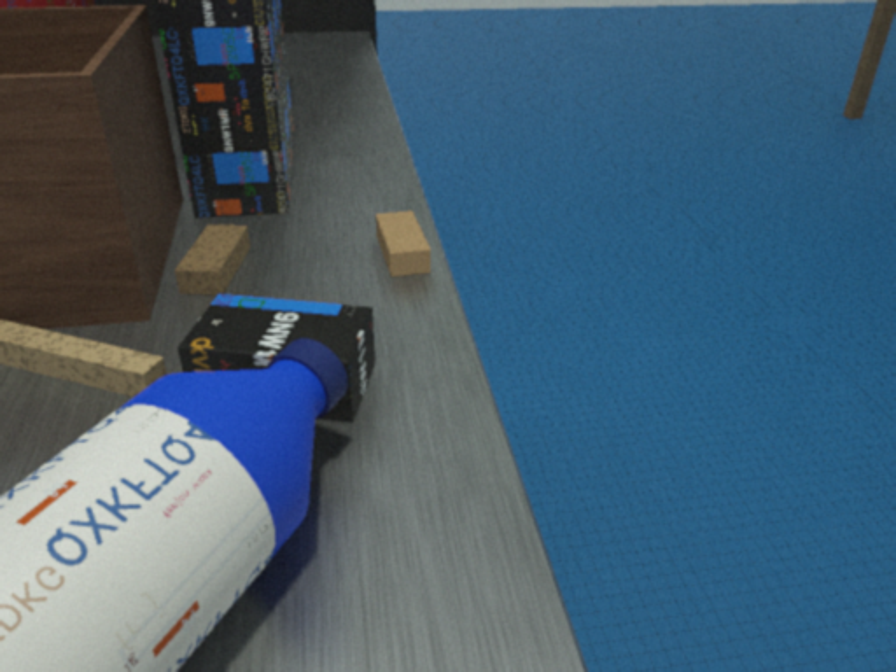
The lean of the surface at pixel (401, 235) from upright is 90°.
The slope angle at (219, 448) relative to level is 35°.
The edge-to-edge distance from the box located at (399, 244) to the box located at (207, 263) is 8 centimeters.
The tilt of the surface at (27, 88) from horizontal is 90°.
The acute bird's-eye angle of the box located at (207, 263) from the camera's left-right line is 87°.
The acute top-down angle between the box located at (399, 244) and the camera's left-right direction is 77°.
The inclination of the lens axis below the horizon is 33°.
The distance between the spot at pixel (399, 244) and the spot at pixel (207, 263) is 11 centimeters.
